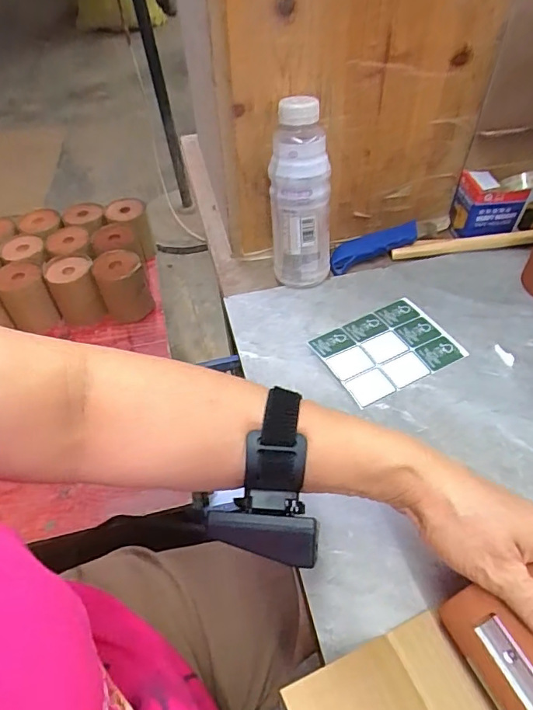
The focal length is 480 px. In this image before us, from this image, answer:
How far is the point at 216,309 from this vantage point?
1589 mm

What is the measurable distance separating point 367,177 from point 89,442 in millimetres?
461

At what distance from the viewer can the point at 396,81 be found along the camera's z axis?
1.651 ft

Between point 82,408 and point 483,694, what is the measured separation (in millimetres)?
312

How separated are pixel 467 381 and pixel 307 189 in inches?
9.97

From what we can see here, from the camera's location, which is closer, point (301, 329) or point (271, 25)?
point (271, 25)

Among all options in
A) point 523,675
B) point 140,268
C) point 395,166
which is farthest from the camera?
point 140,268

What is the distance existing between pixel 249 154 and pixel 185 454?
0.37m

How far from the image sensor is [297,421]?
0.29 metres

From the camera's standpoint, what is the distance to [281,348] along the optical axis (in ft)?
1.70

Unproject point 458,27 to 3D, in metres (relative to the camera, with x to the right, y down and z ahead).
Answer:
(0.187, -0.319, 0.469)

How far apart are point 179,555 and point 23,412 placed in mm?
310

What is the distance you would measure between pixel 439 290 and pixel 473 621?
37.5 centimetres

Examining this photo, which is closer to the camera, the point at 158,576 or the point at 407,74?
the point at 158,576

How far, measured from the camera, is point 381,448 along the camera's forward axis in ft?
0.94

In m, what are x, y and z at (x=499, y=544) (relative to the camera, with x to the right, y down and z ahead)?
(0.130, 0.106, 0.267)

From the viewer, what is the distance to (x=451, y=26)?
18.40 inches

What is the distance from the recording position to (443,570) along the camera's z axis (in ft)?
1.18

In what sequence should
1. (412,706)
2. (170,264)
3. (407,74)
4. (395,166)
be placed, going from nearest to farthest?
1. (412,706)
2. (407,74)
3. (395,166)
4. (170,264)

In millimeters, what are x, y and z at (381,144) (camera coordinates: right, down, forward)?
(133, -242, 554)

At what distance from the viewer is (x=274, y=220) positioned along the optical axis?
21.11 inches

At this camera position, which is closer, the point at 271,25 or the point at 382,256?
the point at 271,25

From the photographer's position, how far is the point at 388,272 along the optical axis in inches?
23.18
